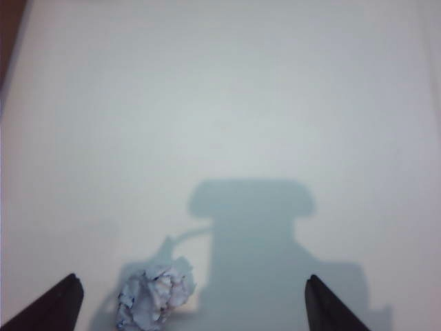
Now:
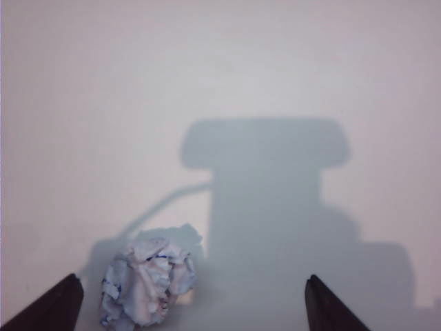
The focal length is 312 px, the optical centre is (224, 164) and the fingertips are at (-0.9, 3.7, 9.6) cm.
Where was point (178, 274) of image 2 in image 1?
[176, 291]
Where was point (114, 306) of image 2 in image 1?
[127, 314]
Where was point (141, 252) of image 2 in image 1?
[151, 273]
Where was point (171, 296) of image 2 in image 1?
[169, 308]
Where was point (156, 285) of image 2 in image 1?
[160, 297]
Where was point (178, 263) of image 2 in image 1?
[177, 282]
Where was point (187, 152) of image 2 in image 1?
[193, 206]
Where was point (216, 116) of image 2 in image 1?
[214, 179]
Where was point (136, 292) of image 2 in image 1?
[143, 304]
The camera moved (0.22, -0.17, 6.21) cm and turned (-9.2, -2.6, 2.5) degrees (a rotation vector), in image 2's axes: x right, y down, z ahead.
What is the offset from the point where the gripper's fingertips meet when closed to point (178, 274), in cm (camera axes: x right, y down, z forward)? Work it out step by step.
In image 1: (176, 291)
Lens distortion: small
With the camera's turn undone = (176, 291) rotated by (9.2, 2.6, -2.5) degrees = (197, 237)
Shift in y = 237 − 274 = -37 px
Pixels from centre = 237 − 164 = 73 px
Depth = (focal length × move down − pixels from centre × move ahead) / shift = (312 × (-0.17) − 73 × 6.21) / (-37) = (-53.04 − 453.33) / (-37) = -506.37 / (-37) = 13.7 cm
Right of the camera = (x − centre x) × depth / focal length = (178 − 224) × 13.7 / 312 = -2.0 cm
Down from the camera = (y − centre y) × depth / focal length = (274 − 164) × 13.7 / 312 = 4.8 cm
From the fingertips = (right, down, depth) − fingertips = (-2.0, 4.8, 13.7) − (-0.9, 3.7, 9.6) = (-1.1, 1.1, 4.1) cm
Between the fingers? no
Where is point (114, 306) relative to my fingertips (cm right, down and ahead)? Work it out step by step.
In image 1: (127, 314)
Lens distortion: small
With the camera's turn undone = (127, 314) rotated by (9.2, 2.6, -2.5) degrees = (153, 258)
Shift in y = 258 − 306 = -48 px
Pixels from centre = 258 − 164 = 94 px
Depth = (focal length × move down − pixels from centre × move ahead) / shift = (312 × (-0.17) − 94 × 6.21) / (-48) = (-53.04 − 583.74) / (-48) = -636.78 / (-48) = 13.3 cm
Right of the camera = (x − centre x) × depth / focal length = (114 − 224) × 13.3 / 312 = -4.7 cm
Down from the camera = (y − centre y) × depth / focal length = (306 − 164) × 13.3 / 312 = 6.1 cm
From the fingertips = (right, down, depth) − fingertips = (-4.7, 6.1, 13.3) − (-0.9, 3.7, 9.6) = (-3.8, 2.4, 3.7) cm
Between the fingers? no
